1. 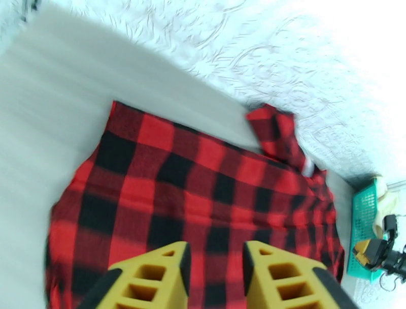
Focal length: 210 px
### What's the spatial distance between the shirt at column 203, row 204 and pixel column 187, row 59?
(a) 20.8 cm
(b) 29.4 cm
a

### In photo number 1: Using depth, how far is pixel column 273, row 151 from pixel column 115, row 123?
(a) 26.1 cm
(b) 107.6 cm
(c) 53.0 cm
a

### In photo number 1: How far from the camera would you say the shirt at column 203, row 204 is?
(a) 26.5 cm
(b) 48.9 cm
a

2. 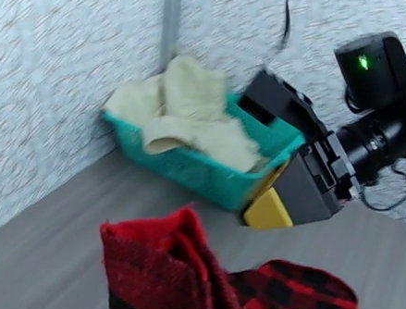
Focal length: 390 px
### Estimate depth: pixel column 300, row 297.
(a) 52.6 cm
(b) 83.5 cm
a

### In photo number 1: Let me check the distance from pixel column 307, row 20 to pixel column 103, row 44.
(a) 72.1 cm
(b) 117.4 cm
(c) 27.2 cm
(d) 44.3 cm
c

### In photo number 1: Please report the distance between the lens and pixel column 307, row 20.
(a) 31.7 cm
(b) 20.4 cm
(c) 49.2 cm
b

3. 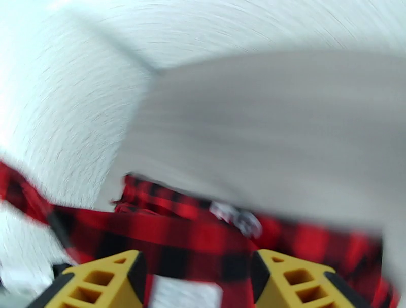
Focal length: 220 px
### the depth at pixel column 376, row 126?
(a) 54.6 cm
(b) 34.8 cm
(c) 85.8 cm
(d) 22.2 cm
d

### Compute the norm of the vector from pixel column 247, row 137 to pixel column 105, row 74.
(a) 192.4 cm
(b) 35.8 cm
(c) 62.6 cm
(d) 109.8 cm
c

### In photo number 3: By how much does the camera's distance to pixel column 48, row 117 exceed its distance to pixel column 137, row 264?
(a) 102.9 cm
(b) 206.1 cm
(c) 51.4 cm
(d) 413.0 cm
c

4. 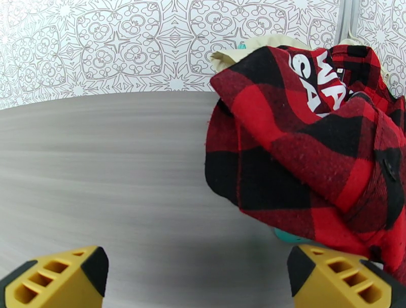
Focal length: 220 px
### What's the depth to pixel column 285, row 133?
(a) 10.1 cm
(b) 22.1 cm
a

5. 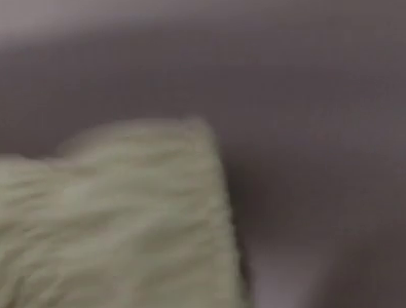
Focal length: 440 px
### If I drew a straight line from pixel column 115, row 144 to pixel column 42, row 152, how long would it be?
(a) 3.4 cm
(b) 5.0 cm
a

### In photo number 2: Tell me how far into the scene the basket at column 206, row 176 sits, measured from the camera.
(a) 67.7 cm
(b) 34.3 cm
a

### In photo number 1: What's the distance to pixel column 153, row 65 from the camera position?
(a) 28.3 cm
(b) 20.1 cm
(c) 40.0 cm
a

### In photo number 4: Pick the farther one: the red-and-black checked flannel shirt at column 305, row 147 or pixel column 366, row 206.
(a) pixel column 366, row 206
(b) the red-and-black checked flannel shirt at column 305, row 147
b

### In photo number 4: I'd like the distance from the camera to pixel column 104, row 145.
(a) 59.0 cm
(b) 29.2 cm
b

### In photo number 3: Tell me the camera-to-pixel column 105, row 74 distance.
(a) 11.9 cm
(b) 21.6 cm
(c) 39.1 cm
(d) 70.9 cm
d

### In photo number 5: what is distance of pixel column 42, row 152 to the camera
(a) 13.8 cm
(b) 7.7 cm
a

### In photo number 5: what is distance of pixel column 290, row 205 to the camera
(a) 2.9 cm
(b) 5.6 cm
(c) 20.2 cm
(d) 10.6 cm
d

